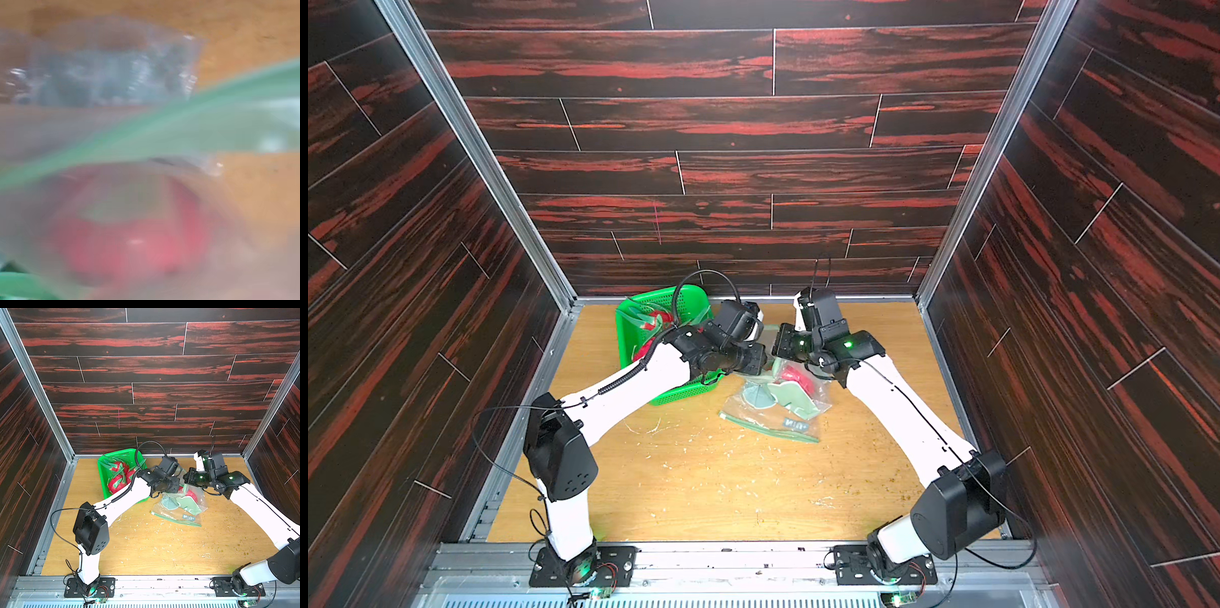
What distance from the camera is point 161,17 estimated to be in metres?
0.373

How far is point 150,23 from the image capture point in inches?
14.40

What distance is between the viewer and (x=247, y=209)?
1.149ft

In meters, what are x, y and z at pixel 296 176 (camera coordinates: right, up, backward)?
(0.137, -0.026, -0.384)

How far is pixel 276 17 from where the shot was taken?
434 mm

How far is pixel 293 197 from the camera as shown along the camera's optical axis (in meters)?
0.375

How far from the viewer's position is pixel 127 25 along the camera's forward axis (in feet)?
1.165

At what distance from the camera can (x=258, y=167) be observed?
0.369 metres

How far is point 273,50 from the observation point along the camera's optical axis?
0.419 meters

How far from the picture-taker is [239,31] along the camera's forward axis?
408 millimetres
